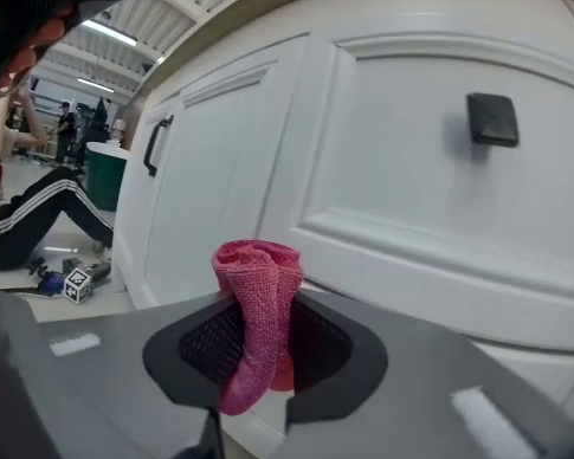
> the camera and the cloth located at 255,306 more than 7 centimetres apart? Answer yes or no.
Yes
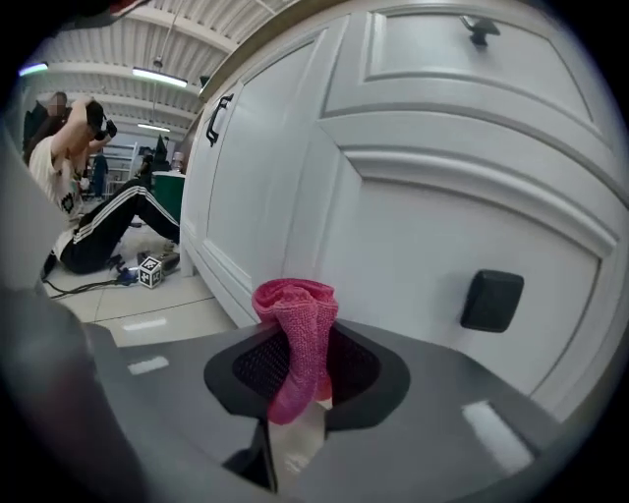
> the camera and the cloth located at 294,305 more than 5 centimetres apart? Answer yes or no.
Yes
